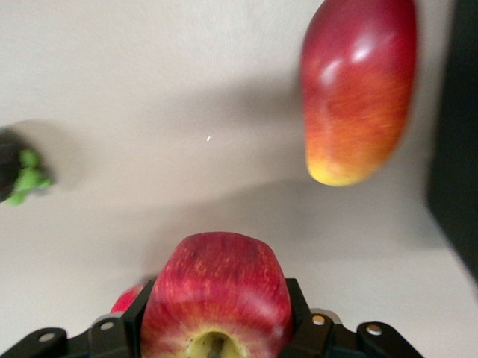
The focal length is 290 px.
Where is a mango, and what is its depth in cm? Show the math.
Position in the image: (358, 85)
Opposite edges: (302, 93), (412, 93)
Size in the image = 412 - 302 = 110 px
Physical size ≈ 5.8 cm
Depth = focal length × physical size / size in the image = 290 × 5.8 / 110 = 15.3 cm
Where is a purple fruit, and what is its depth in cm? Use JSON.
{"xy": [19, 175], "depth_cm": 23.3}
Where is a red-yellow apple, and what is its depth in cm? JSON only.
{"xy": [215, 294], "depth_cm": 11.2}
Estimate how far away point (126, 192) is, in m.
0.26
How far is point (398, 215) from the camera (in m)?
0.24
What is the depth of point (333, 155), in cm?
17.3
